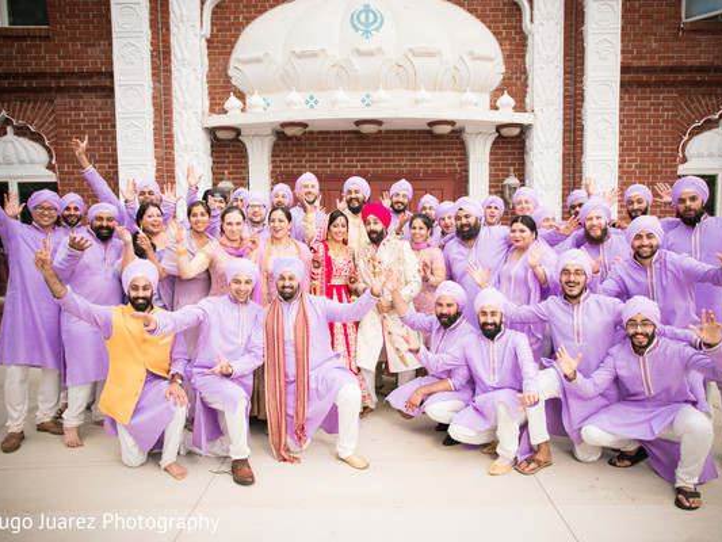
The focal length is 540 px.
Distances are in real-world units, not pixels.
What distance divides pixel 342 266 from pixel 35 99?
18.5ft

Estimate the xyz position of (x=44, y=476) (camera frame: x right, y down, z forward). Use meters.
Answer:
(-2.27, 1.47, 3.92)

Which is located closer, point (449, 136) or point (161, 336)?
point (161, 336)

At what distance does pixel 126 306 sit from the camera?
407cm

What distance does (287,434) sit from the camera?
415 centimetres

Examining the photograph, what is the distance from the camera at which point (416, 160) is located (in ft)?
26.2

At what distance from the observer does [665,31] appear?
7390mm

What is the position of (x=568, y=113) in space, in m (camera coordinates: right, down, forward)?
(2.97, -2.26, 7.62)

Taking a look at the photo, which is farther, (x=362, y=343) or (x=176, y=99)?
(x=176, y=99)

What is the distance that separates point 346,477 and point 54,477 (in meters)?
2.08

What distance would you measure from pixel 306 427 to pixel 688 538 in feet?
8.33

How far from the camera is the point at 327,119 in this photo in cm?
718

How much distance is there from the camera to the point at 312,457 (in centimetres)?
413

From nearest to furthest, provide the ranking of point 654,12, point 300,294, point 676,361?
point 676,361, point 300,294, point 654,12

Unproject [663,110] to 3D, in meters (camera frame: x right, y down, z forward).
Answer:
(4.29, -2.28, 7.52)

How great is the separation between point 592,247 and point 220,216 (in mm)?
3569

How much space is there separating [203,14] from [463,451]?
6985mm

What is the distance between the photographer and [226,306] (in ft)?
13.7

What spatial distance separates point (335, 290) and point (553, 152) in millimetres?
4425

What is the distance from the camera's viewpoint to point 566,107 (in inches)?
300

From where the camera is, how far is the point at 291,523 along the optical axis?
10.6ft

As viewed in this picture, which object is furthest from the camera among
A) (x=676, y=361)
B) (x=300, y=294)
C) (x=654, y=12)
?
(x=654, y=12)

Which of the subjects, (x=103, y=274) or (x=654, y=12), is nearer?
(x=103, y=274)
